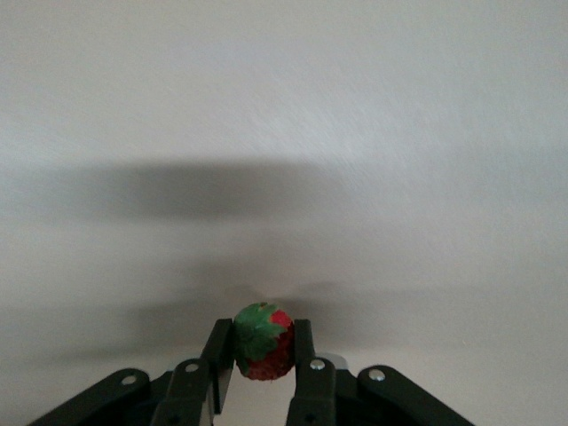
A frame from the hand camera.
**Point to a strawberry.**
(264, 344)

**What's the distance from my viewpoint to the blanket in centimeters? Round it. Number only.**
blanket not found

